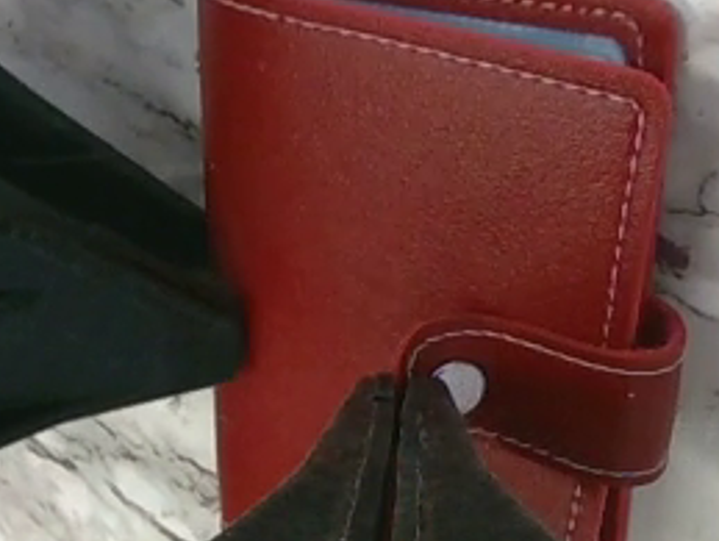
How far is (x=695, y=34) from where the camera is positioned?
0.14 m

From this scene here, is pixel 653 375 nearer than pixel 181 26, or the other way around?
pixel 653 375

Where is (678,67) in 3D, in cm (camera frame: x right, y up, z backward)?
(4.2, 2.7, -14.0)

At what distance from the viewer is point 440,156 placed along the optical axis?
14.5cm

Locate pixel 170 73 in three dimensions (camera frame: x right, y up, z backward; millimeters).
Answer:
(-33, 35, -195)

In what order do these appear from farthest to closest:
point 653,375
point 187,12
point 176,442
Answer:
point 176,442 → point 187,12 → point 653,375

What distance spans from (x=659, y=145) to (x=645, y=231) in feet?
0.04

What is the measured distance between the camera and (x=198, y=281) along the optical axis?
0.17m

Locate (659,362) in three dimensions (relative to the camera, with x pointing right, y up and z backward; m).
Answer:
(0.039, -0.012, -0.139)

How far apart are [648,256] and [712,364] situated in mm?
26

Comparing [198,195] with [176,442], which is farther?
[176,442]

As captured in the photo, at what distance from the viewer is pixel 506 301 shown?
14.8 cm

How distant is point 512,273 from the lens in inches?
5.73

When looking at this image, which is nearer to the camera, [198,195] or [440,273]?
[440,273]

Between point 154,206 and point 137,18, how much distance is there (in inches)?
1.36

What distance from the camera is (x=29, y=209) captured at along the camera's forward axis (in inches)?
6.04

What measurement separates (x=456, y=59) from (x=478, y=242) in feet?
0.08

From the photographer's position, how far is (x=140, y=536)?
0.825 ft

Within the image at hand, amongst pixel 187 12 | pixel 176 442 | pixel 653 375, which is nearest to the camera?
pixel 653 375

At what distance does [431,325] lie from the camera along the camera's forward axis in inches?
6.01

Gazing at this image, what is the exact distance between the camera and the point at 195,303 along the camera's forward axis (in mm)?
168

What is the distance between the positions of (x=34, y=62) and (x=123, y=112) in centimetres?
2.4
